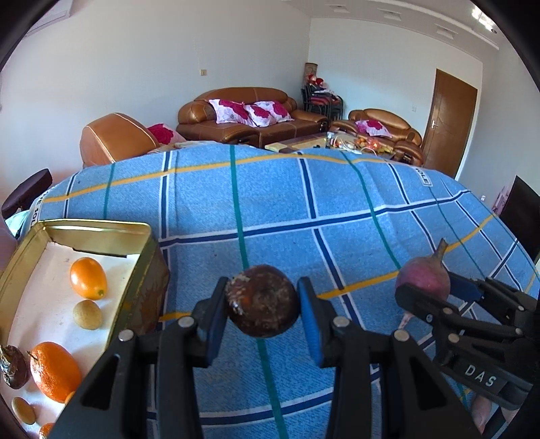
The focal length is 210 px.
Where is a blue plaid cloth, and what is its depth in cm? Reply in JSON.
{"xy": [270, 203], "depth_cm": 21.0}
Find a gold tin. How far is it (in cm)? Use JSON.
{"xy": [142, 270], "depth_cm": 11.8}
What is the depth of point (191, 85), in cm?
196.5
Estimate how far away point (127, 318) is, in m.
0.09
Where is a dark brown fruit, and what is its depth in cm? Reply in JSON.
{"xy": [262, 301], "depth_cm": 9.7}
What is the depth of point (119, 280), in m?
0.15
